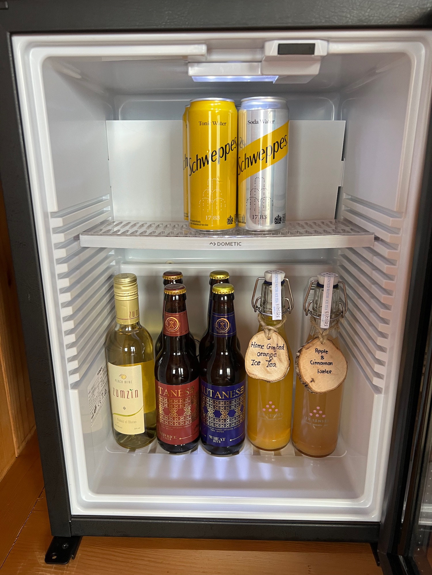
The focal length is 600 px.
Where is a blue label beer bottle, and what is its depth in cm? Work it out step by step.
Location: (223, 379)
Opposite edges: (223, 283), (223, 454)
Size in the image = 454 − 283 = 171 px
Real size ≈ 22.4 cm
Distance from the camera = focal length × real size ÷ size in the image = 600 × 22.4 ÷ 171 = 78.6 cm
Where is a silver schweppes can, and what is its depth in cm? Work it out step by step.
Location: (262, 163)
Opposite edges: (261, 230), (263, 97)
Size in the image = √((263 − 261)² + (230 − 97)²) = 133 px
Real size ≈ 15.0 cm
Distance from the camera = focal length × real size ÷ size in the image = 600 × 15.0 ÷ 133 = 67.7 cm
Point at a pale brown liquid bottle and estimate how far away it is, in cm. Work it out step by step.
Location: (318, 406)
Opposite edges: (312, 456), (335, 278)
Size in the image = √((335 − 312)² + (456 − 278)²) = 179 px
Real size ≈ 23.9 cm
Distance from the camera = focal length × real size ÷ size in the image = 600 × 23.9 ÷ 179 = 80.1 cm
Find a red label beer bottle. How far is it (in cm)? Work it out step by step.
Location: (176, 377)
Opposite edges: (175, 283), (178, 452)
Size in the image = √((178 − 175)² + (452 − 283)²) = 169 px
Real size ≈ 22.1 cm
Distance from the camera = focal length × real size ÷ size in the image = 600 × 22.1 ÷ 169 = 78.5 cm
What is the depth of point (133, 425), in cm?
79.2
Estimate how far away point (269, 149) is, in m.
0.668
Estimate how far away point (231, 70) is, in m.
0.643
